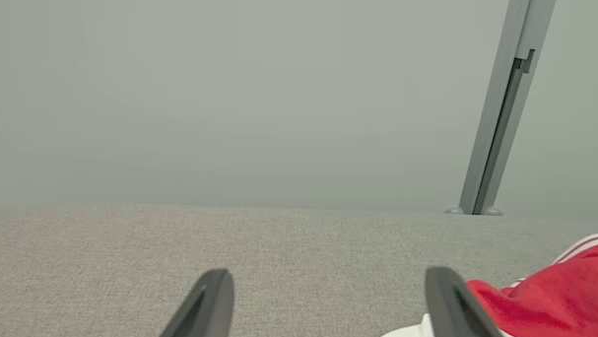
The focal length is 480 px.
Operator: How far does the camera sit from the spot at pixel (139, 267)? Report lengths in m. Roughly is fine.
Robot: 0.38 metres
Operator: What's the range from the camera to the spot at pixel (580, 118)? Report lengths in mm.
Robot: 763 millimetres
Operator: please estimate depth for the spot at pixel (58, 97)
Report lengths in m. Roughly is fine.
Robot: 0.74 metres
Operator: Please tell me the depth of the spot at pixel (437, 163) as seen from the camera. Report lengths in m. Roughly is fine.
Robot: 0.78 metres
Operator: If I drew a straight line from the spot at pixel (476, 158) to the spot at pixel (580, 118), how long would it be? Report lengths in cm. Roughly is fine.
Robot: 18 centimetres
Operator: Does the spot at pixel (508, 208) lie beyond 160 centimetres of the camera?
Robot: No
